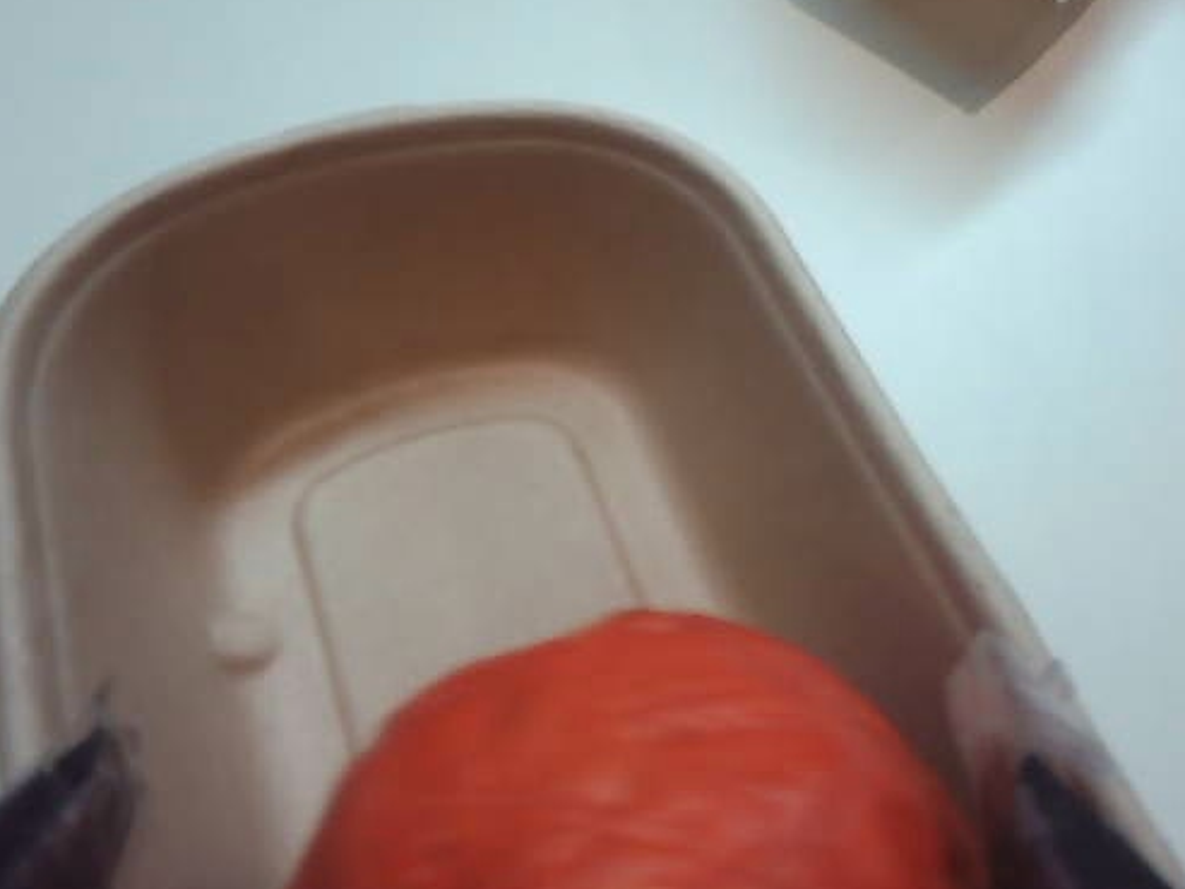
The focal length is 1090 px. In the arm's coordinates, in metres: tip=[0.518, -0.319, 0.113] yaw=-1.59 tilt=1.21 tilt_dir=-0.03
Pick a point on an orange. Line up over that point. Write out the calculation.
Orange: pixel (645, 762)
Going straight down, the gripper lands at: (543, 769)
Gap right in the image: about 0.009 m
Gap up in the image: about 0.000 m
Image right, in the arm's axes = (cos(yaw), sin(yaw)) = (cos(-1.59), sin(-1.59)) = (-0.019, -1.000)
Image up, in the arm's axes = (-sin(yaw), cos(yaw)) = (1.000, -0.019)
Move = gap right * image right + gap up * image up = 0.009 * (-0.019, -1.000) + 0.000 * (1.000, -0.019) = (0.000, -0.009) m
Goal = tip + move = (0.518, -0.319) + (0.000, -0.009) = (0.518, -0.328) m
Distance to move = sqrt(0.000^2 + (-0.009)^2) = 0.009 m
Lined up already (within 0.02 m)? 0.009 < 0.02, so yes
